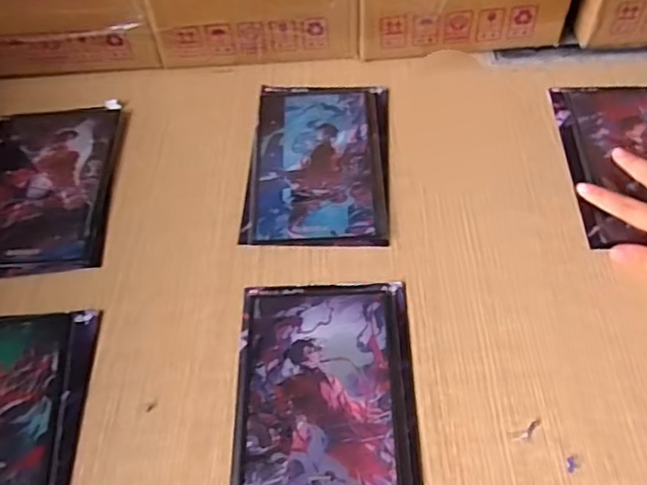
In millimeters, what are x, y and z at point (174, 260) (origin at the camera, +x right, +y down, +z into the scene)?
(-122, 15, 498)

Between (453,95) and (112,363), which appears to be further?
(453,95)

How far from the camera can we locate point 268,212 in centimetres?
51.2

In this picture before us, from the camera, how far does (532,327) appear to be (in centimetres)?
44.3

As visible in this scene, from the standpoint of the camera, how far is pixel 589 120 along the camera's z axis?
55.6 centimetres

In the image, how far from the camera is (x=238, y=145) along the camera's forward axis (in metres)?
0.562

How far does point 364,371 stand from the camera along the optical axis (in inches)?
16.77

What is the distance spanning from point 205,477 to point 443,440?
0.526 feet

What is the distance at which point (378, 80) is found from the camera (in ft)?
2.010

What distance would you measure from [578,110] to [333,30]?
24.6 cm

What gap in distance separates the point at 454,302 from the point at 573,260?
0.102 metres

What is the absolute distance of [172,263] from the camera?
496 millimetres

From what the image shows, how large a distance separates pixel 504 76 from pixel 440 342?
0.305m

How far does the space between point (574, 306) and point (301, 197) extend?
0.773 feet

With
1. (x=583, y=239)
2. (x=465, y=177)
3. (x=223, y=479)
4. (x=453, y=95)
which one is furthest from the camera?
(x=453, y=95)

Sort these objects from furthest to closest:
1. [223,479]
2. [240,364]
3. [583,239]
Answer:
[583,239] > [240,364] > [223,479]

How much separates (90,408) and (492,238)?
333 mm

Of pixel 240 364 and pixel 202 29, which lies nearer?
pixel 240 364

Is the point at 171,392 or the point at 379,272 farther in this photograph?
the point at 379,272

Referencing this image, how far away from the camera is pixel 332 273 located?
483 millimetres

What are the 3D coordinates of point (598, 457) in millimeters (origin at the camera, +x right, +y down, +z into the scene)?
(179, 140, 387)

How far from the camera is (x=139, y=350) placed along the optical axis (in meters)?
0.454

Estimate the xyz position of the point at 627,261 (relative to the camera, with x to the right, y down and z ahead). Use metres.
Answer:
(0.233, 0.015, 0.459)
